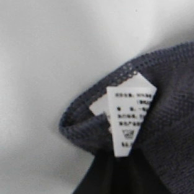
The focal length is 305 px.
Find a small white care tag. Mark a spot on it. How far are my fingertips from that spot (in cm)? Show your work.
Where the fingertips would meet: pixel (117, 172), depth ≈ 12.1 cm
Small white care tag: pixel (128, 118), depth ≈ 11.4 cm
Forward = object depth - fingertip depth = 11.4 - 12.1 = -0.7 cm
Right of the fingertips ≈ 0.4 cm
Down from the fingertips ≈ -2.2 cm
Straight-line distance = sqrt(forward^2 + right^2 + down^2) = sqrt((-0.7)^2 + 0.4^2 + (-2.2)^2) = 2.3 cm
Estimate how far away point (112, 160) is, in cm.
10.6
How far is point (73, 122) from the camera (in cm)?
11.8
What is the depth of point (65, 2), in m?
0.117
